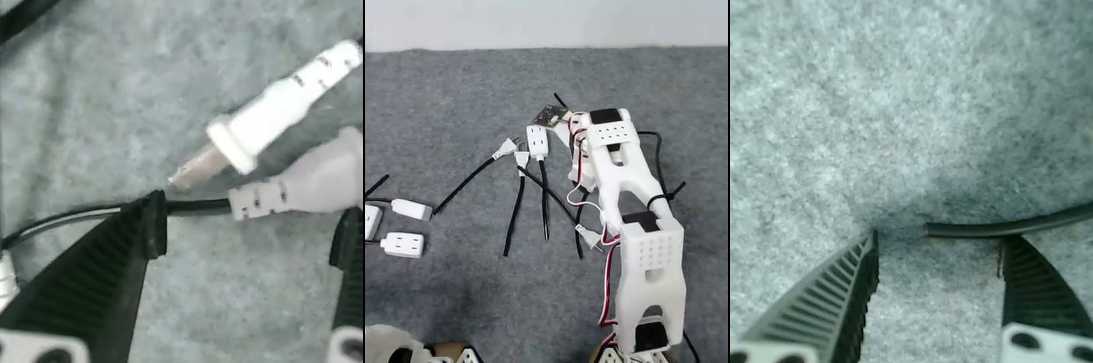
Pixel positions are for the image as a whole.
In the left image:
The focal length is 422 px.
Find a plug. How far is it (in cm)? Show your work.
Location: (330, 174)
Opposite edges: (322, 144), (326, 212)
Apparent span = √((326 - 322)² + (212 - 144)²) = 68 px
Real span ≈ 1.9 cm
Distance = focal length × real span / apparent span = 422 × 1.9 / 68 = 11.8 cm
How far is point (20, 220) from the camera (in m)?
0.13
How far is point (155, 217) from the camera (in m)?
0.11
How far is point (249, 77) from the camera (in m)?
0.11
